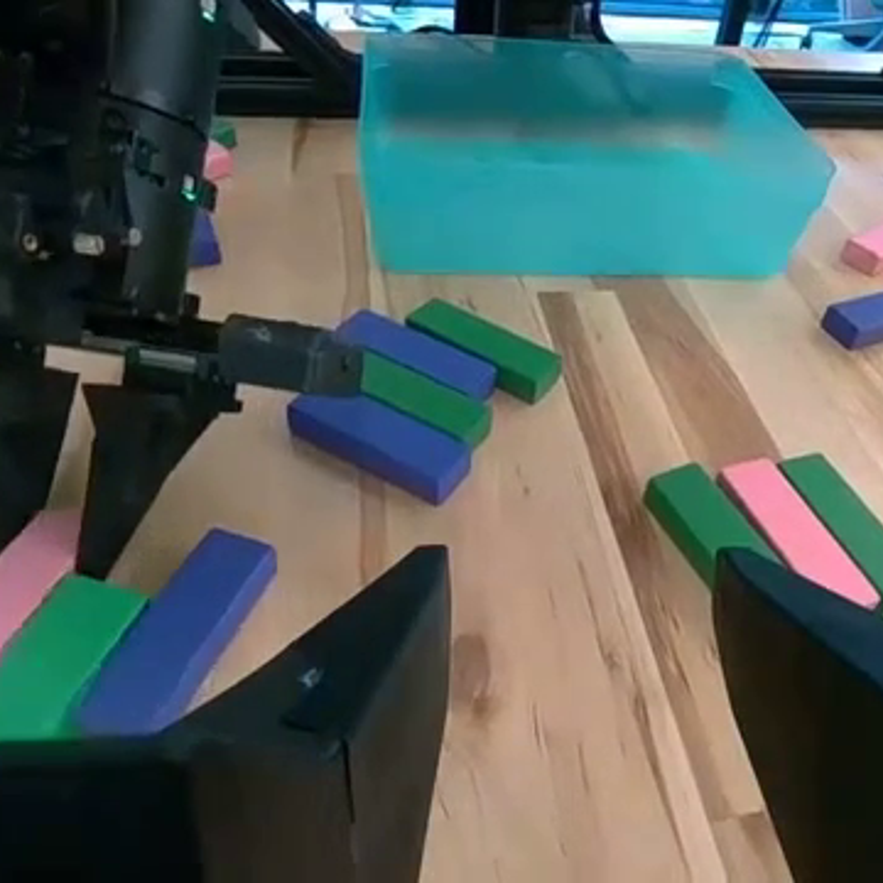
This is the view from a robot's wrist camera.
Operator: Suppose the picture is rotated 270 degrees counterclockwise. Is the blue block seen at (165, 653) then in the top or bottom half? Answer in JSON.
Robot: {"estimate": "top"}
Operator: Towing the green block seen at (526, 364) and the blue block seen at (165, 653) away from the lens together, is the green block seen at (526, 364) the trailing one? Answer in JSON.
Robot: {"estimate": "no"}
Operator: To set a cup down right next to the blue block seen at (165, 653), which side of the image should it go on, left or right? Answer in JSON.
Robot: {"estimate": "left"}
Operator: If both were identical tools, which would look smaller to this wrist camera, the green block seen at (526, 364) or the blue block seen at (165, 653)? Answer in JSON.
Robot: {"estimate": "the green block"}
